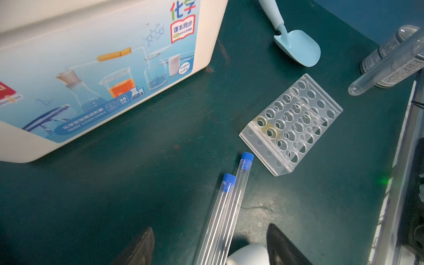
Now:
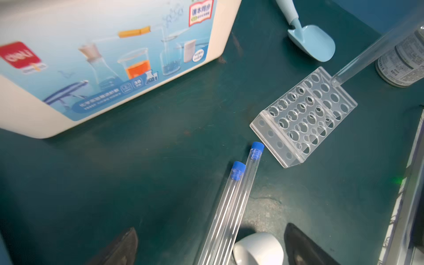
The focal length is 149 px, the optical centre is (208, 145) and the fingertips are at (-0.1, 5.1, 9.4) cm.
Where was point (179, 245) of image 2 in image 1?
[172, 261]
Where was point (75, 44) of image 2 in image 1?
[52, 72]
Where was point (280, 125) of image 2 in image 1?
[268, 135]
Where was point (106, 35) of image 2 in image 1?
[84, 60]
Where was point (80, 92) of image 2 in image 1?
[62, 115]
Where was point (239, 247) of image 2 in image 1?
[232, 261]
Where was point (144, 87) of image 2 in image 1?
[130, 103]
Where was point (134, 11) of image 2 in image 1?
[111, 35]
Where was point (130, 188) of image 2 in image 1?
[120, 207]
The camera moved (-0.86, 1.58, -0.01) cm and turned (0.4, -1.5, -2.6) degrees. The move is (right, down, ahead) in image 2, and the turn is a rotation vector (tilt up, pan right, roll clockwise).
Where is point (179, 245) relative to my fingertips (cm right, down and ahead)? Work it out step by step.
In image 1: (172, 261)
Lens distortion: small
With the camera's turn undone = (172, 261) rotated by (-0.4, 1.5, 2.6) degrees = (171, 260)
Disparity in y = 260 - 245 = 15 px
Pixels from centre = 260 - 145 = 115 px
Depth = (focal length * move down - pixels from centre * move ahead) / disparity = (149 * 1.58 - 115 * (-0.01)) / 15 = (235.42 - (-1.15)) / 15 = 236.57 / 15 = 15.8 cm
Right of the camera ~ -3.1 cm
Down from the camera ~ 9.9 cm
Offset = (right, down, depth) - fingertips = (-3.1, 9.9, 15.8) - (-0.1, 5.1, 9.4) = (-3.0, 4.8, 6.4) cm
Is that point where the fingertips would close? no
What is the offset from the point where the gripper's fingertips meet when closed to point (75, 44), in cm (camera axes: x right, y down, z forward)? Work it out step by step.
In image 1: (52, 72)
Lens distortion: small
With the camera's turn undone = (52, 72) rotated by (-0.4, 1.5, 2.6) degrees = (64, 68)
Disparity in y = 68 - 44 = 24 px
Pixels from centre = 68 - 145 = -77 px
Depth = (focal length * move down - pixels from centre * move ahead) / disparity = (149 * 1.58 - (-77) * (-0.01)) / 24 = (235.42 - 0.77) / 24 = 234.65 / 24 = 9.8 cm
Right of the camera ~ -8.7 cm
Down from the camera ~ -6.2 cm
Offset = (right, down, depth) - fingertips = (-8.7, -6.2, 9.8) - (-0.1, 5.1, 9.4) = (-8.6, -11.3, 0.4) cm
Is that point where the fingertips would close? no
